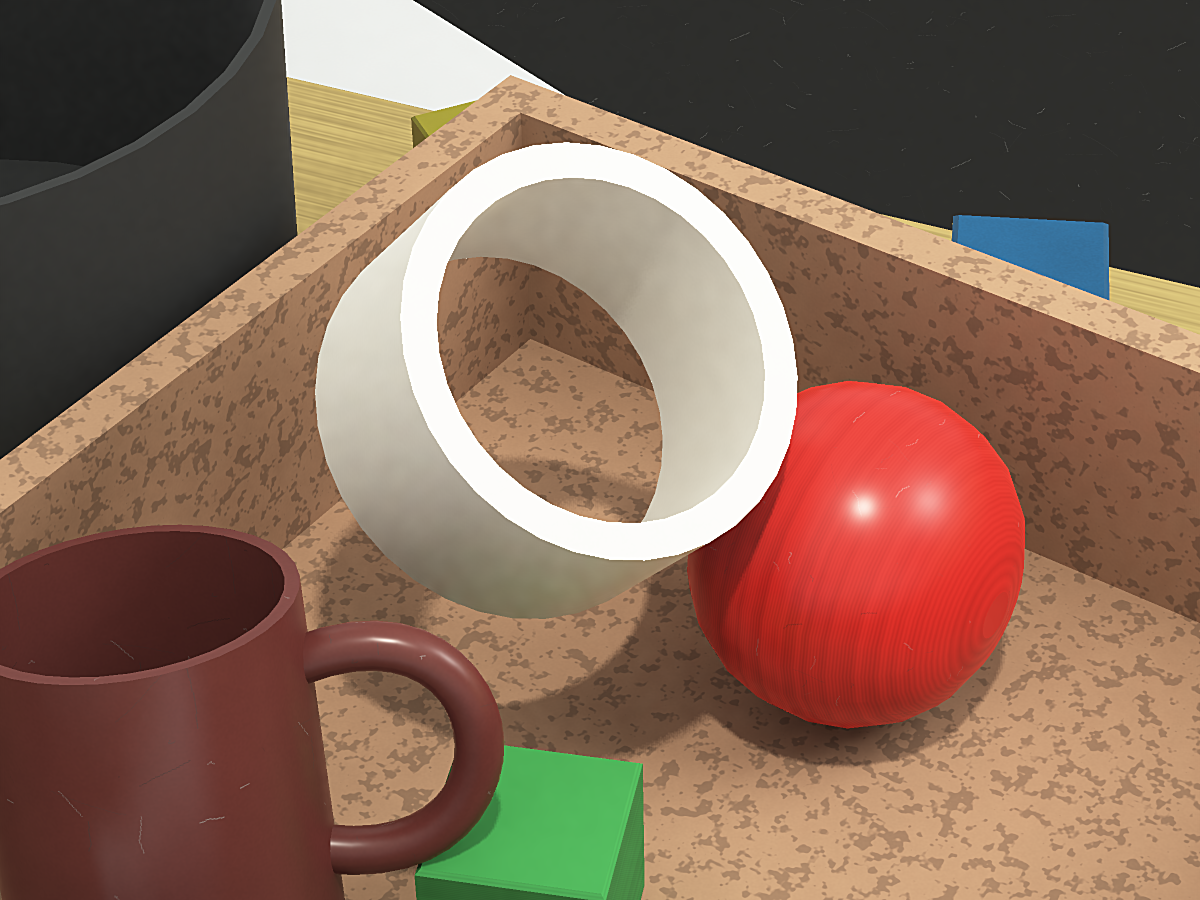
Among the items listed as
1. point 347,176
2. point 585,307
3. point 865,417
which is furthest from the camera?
point 347,176

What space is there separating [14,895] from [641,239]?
0.637ft

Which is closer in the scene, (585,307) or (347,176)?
(585,307)

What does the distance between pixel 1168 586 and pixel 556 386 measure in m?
0.172

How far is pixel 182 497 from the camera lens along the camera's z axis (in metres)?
0.718

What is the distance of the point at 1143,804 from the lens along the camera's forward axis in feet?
2.262

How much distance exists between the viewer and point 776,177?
29.74 inches

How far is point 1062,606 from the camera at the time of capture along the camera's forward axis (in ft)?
2.428

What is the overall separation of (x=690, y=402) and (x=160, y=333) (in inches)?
5.28

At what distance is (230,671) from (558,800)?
8.9 cm

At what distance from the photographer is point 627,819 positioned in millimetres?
636

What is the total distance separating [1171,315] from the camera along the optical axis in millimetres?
833

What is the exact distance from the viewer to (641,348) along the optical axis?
0.700 metres

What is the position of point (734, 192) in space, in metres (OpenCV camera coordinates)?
(0.033, -0.063, 0.751)

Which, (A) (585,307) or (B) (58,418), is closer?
(B) (58,418)

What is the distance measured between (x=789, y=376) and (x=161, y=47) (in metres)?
0.267

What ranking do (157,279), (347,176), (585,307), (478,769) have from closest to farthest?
1. (478,769)
2. (157,279)
3. (585,307)
4. (347,176)

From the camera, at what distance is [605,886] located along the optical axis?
2.038 ft

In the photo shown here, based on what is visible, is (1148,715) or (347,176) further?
(347,176)

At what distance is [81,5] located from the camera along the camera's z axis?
85.7cm

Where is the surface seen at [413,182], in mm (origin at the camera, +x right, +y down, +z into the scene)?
(-46, -66, 757)

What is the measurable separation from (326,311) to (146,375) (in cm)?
5.7

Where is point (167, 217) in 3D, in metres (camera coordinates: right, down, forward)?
(-0.101, -0.054, 0.717)
